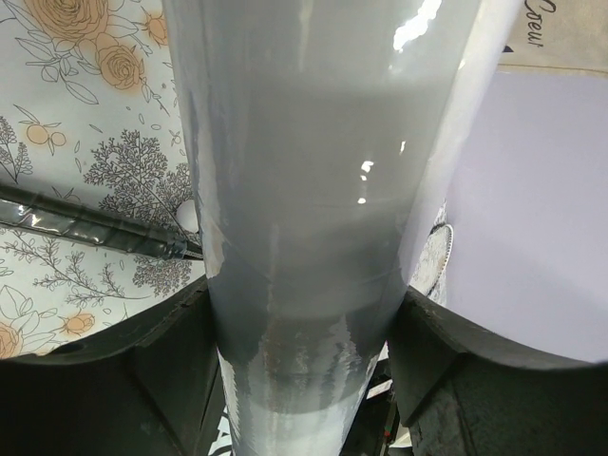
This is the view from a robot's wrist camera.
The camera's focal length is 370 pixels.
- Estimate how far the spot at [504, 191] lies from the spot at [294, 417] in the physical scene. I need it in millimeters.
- 687 mm
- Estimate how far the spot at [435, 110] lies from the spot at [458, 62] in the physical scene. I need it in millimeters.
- 8 mm
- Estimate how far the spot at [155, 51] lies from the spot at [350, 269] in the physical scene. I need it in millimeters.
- 245 mm
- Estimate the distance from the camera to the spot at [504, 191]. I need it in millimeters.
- 686 mm
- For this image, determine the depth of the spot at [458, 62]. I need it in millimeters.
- 62 mm
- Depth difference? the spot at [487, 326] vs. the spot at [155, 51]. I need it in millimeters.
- 775 mm
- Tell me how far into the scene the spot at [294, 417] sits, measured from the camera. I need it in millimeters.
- 127 mm
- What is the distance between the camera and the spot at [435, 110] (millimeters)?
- 66 mm
